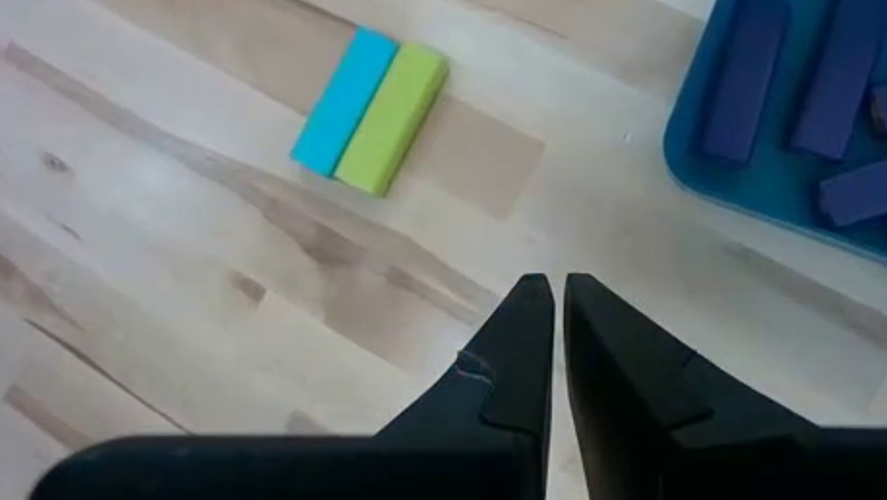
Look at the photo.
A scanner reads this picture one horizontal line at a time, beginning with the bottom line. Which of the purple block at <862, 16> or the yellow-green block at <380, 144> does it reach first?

the yellow-green block

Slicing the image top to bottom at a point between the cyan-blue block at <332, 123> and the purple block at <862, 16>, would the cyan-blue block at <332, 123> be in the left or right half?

left

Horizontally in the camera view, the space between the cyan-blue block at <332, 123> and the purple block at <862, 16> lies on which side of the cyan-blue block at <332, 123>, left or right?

right

